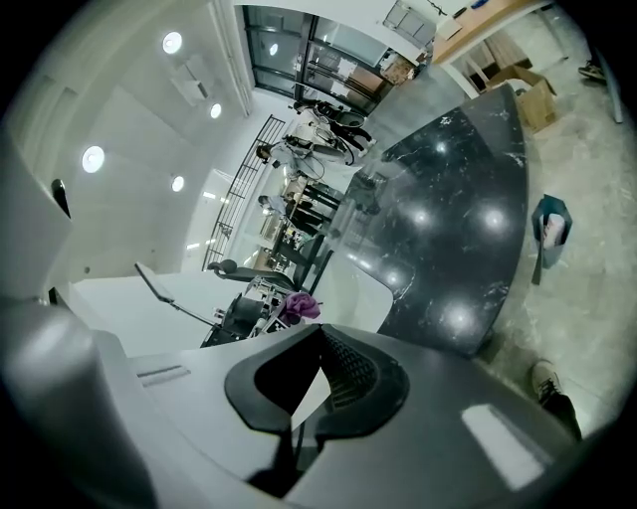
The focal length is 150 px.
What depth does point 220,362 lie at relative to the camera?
48mm

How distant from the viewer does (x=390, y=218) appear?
0.218 metres

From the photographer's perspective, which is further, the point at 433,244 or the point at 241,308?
the point at 241,308

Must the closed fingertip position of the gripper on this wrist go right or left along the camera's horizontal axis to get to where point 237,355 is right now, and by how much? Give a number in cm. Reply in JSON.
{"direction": "left", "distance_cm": 3.1}

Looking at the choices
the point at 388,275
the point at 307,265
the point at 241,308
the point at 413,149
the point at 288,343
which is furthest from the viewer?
the point at 241,308

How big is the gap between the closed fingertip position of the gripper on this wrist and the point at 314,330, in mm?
16

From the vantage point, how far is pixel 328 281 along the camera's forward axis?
0.372m

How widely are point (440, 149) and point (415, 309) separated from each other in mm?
209

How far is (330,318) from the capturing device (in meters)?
0.286

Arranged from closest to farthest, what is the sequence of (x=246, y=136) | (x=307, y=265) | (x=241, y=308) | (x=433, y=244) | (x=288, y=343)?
(x=288, y=343) → (x=433, y=244) → (x=307, y=265) → (x=241, y=308) → (x=246, y=136)

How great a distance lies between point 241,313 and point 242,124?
254.77 inches

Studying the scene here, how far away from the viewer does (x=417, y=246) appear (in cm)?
14.9

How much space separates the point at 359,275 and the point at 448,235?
0.155 metres

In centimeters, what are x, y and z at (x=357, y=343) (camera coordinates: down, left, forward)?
(4.9, -2.0, 7.2)

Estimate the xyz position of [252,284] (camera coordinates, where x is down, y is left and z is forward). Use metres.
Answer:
(0.111, 0.227, 0.469)

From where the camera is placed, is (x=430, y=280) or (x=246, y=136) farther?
(x=246, y=136)

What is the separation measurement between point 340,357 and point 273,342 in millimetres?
39

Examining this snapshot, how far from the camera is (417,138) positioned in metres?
0.204

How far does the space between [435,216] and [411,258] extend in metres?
0.053

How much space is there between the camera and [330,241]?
46.9 cm

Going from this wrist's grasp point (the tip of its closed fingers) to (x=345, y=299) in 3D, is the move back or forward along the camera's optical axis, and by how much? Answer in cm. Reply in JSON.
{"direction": "forward", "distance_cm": 15.5}

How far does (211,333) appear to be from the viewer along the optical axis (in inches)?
41.84

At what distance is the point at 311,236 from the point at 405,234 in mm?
3374

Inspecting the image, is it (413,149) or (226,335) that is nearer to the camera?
(413,149)

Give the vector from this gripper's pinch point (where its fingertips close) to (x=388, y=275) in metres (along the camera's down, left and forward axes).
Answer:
(-0.023, -0.091, 0.070)

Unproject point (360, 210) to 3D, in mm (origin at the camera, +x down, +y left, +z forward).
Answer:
(-98, -95, 343)

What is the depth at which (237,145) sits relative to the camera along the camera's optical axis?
14.867ft
